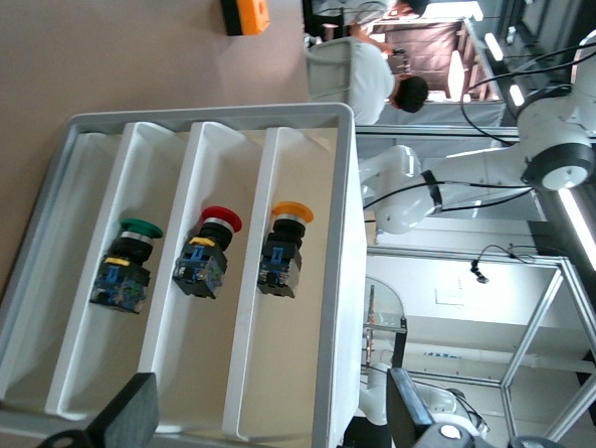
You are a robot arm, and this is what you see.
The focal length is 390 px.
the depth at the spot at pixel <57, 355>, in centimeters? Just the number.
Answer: 33.3
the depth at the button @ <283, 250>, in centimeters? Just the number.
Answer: 32.6
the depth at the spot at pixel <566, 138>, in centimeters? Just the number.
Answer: 70.8
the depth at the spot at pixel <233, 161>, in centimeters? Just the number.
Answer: 38.8
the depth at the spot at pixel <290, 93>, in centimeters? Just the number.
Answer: 127.0
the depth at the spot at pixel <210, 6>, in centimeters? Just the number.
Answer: 68.2
